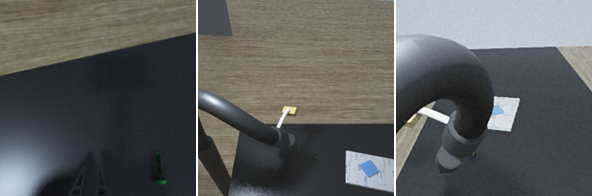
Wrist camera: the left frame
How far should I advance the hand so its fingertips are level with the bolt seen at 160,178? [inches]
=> Ignoring sideways offset, the bolt seen at 160,178 is ahead of the fingertips along the gripper's axis by 1.5 in.
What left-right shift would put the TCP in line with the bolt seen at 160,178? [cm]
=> Lining my fingers up with the bolt seen at 160,178 takes a sideways move of 8.8 cm to the right.
